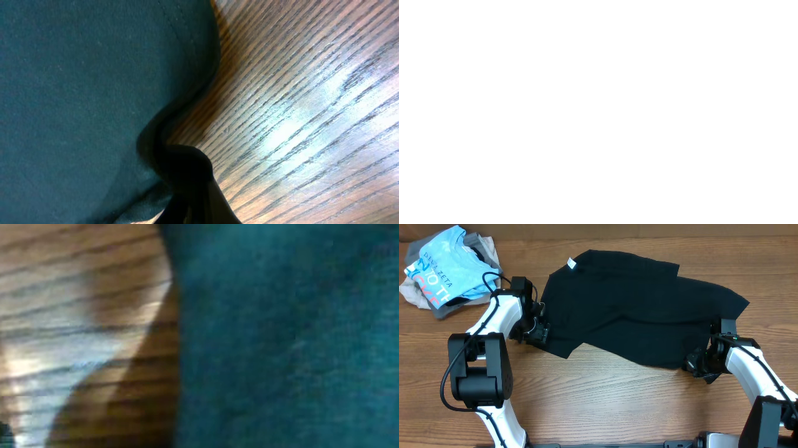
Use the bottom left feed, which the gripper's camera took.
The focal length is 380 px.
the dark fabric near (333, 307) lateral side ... right
